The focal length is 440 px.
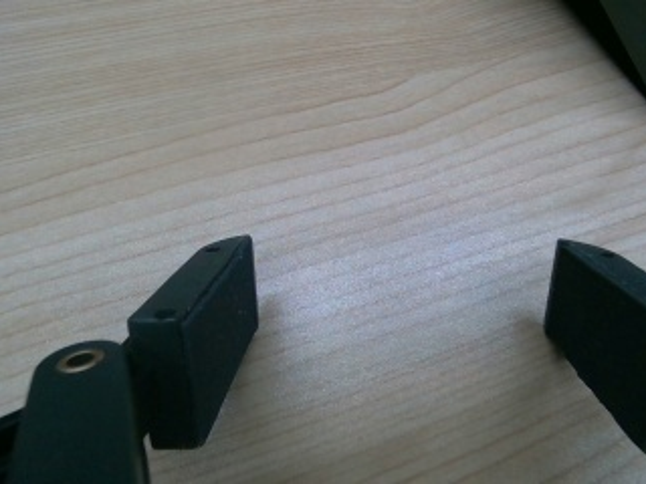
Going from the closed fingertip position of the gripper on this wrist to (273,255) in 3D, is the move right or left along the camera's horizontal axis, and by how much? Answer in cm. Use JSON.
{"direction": "left", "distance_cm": 3.2}

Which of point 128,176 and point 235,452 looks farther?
point 128,176

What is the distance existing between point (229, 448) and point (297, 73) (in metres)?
0.118

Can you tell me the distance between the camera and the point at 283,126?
0.465 feet

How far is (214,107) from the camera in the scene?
0.147 m

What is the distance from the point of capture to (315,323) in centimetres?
11.1

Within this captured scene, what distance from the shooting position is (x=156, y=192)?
5.22 inches

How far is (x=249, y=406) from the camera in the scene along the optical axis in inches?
4.03

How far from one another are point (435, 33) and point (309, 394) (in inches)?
5.28

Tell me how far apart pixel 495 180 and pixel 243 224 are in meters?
0.075

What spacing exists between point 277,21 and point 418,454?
0.154 meters

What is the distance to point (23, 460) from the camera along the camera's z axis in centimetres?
5.0

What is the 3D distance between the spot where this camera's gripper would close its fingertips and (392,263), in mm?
5

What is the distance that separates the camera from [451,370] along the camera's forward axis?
103 millimetres

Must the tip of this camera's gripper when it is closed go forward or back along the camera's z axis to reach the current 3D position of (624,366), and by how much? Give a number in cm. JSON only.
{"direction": "back", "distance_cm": 4.9}

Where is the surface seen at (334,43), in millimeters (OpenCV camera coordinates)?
(4, -72, 159)

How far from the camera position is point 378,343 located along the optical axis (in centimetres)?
10.7

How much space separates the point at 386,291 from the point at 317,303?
0.059ft

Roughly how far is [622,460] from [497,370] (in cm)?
3.1

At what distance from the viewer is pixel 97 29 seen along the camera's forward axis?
16.9 centimetres

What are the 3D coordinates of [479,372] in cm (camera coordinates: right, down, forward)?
(3.8, 3.1, 10.2)

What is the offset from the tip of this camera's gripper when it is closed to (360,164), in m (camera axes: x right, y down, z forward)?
(-0.008, -0.031, 0.021)

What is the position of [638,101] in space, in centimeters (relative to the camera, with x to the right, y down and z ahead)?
(10.6, -4.7, 13.8)

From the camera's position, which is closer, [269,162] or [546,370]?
[546,370]

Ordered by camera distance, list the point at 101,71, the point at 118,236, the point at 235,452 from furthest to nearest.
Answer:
the point at 101,71, the point at 118,236, the point at 235,452

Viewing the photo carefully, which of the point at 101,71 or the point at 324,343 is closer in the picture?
the point at 324,343

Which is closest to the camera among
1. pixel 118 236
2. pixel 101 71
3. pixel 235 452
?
pixel 235 452
